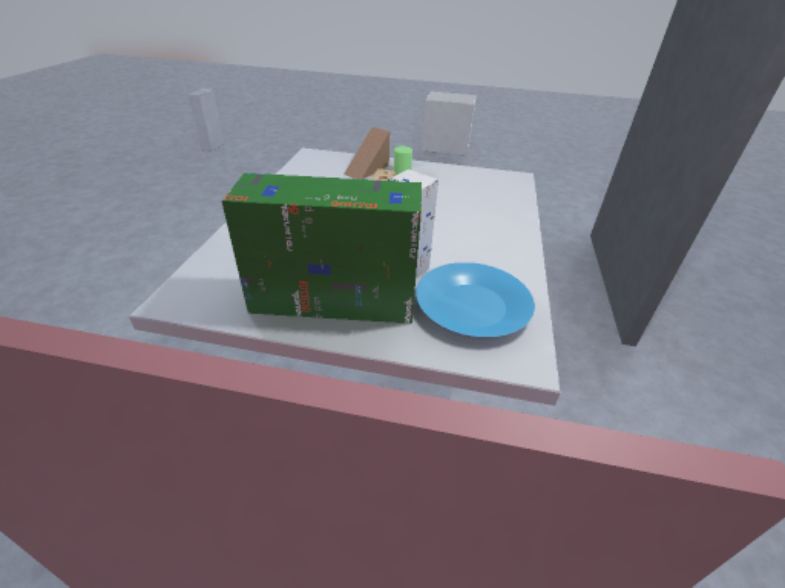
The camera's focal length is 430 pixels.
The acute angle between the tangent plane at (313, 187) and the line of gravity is 90 deg.
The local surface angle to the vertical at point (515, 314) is 64 deg.
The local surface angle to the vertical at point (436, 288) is 66 deg.
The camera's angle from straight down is 51 deg.
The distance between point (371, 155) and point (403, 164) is 83 mm.
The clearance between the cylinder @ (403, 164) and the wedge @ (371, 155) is 33 mm.
